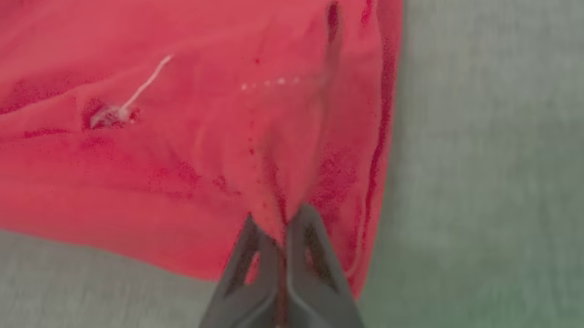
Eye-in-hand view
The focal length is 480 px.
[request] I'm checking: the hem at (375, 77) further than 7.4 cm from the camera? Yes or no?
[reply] Yes
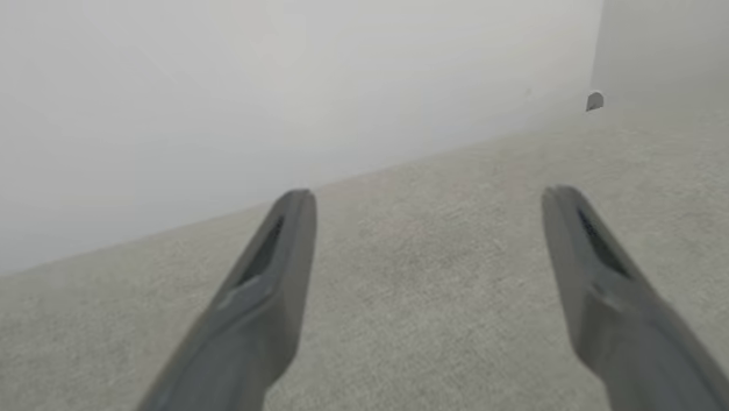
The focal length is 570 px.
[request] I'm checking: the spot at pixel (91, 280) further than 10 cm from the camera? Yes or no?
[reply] Yes
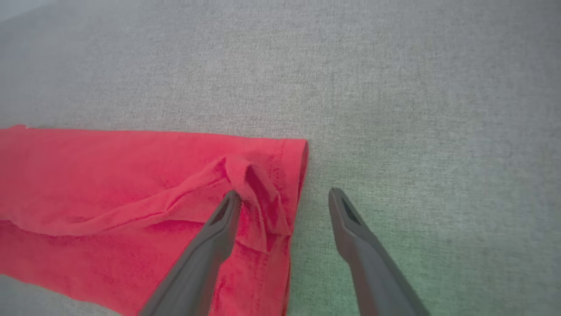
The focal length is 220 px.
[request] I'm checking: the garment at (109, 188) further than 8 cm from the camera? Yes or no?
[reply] Yes
